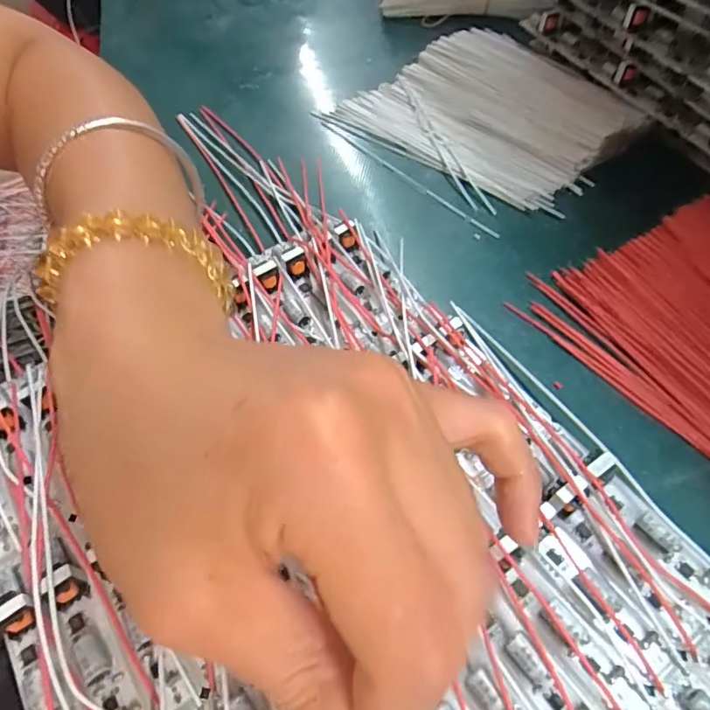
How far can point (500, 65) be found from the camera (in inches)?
12.61

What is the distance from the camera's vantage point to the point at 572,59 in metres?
0.309

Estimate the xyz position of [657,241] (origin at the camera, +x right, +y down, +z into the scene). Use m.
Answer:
(0.135, -0.050, 0.228)

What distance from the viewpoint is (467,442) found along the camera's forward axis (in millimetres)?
134

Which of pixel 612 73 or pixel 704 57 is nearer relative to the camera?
pixel 704 57

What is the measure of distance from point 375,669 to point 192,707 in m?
0.100

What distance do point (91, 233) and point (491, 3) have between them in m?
0.336

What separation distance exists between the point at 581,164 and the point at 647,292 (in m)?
0.089

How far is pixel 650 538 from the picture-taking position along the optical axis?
0.165 meters

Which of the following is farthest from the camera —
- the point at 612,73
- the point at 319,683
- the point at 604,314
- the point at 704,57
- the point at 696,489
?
the point at 612,73

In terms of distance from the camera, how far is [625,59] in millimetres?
282

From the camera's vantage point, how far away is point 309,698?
0.099 meters

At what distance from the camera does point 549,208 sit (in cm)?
25.8

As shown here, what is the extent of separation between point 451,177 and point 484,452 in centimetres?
19.3

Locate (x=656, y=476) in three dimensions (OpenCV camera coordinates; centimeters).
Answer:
(10.7, 4.3, 18.2)

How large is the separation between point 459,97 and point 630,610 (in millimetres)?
285

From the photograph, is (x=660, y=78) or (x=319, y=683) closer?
(x=319, y=683)

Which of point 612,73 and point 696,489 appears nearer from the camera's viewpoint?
point 696,489

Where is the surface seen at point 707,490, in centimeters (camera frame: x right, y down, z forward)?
(12.4, 4.8, 18.0)

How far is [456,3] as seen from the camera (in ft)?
1.159

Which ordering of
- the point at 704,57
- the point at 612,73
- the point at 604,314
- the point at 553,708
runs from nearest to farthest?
the point at 553,708
the point at 604,314
the point at 704,57
the point at 612,73

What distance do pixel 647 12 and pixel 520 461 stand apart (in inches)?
10.28

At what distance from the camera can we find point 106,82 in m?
0.238
